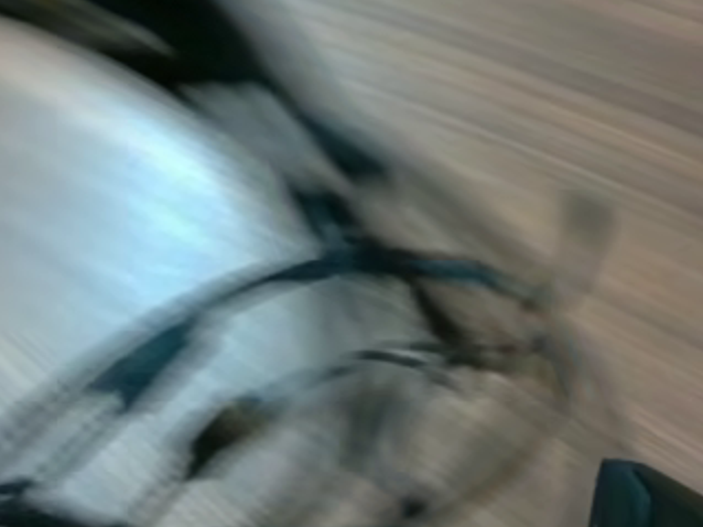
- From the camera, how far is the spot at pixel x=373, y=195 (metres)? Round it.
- 0.39 m
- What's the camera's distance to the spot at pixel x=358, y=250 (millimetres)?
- 383 mm
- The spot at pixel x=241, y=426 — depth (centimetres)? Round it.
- 36 cm
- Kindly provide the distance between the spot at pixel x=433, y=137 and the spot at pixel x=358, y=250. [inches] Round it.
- 3 in
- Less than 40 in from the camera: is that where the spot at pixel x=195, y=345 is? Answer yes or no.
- yes
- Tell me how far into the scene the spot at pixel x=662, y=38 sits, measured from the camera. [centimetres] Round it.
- 40 cm
